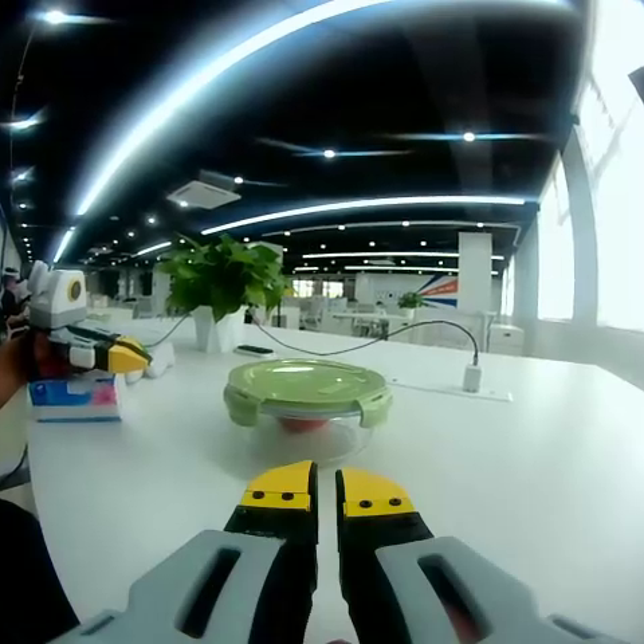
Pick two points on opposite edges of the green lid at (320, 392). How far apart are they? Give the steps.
Physical span ≈ 15.4 cm
Edges: (224, 391), (391, 393)
Apparent span = sqrt((391 - 224)^2 + (393 - 391)^2) = 167 px
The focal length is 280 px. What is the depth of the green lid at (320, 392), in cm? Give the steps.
Depth = focal length * physical span / apparent span = 280 * 15.4 / 167 = 25.8 cm
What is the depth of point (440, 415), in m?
0.385
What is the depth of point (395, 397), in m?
0.460
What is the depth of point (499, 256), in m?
5.217
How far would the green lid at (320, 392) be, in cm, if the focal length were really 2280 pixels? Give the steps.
Depth = focal length * physical span / apparent span = 2280 * 15.4 / 167 = 210.3 cm
